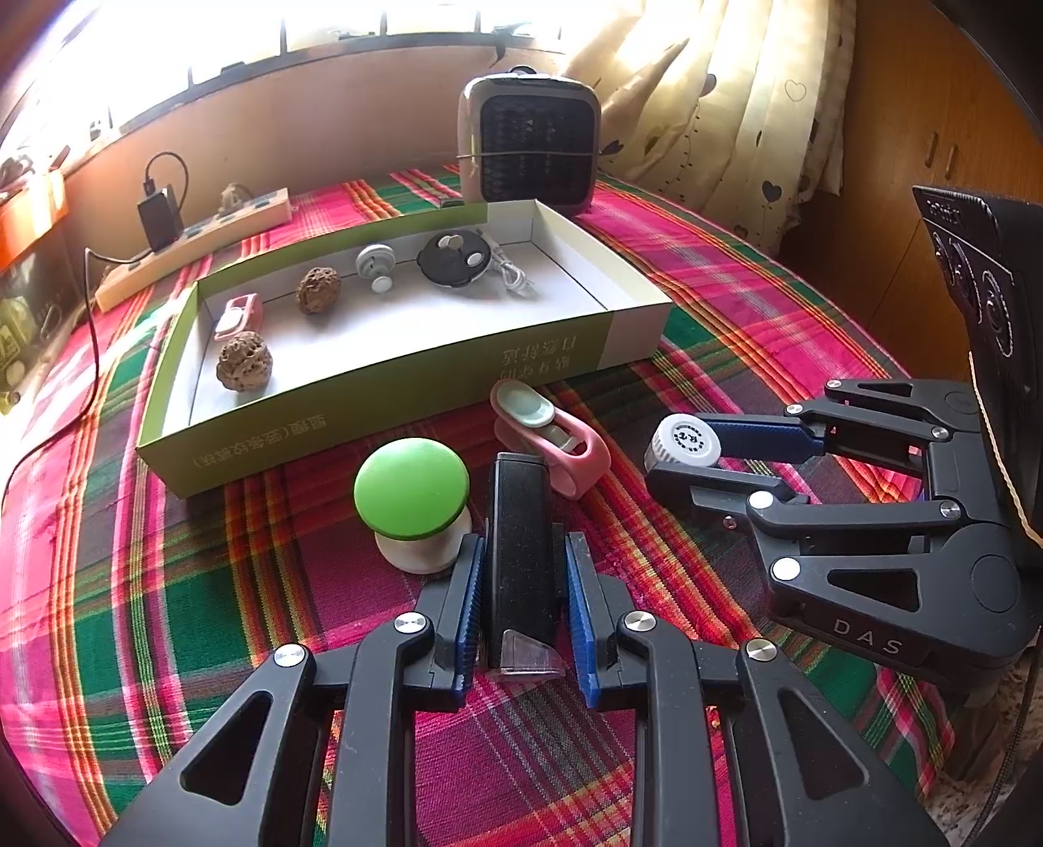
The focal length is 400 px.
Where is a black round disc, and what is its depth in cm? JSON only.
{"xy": [450, 266], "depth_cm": 22.0}
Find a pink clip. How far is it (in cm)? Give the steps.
Position in the image: (573, 472)
Endpoints: (492, 388), (597, 480)
Size in the image = sqrt((597 - 492)**2 + (480 - 388)**2) = 140 px
True size ~ 4.9 cm
Distance = focal length * true size / size in the image = 400 * 4.9 / 140 = 14.0 cm
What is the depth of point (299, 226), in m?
0.309
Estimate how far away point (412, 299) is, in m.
0.217
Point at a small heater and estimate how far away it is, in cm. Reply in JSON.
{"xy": [527, 128], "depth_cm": 24.2}
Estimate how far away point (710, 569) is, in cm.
13.1
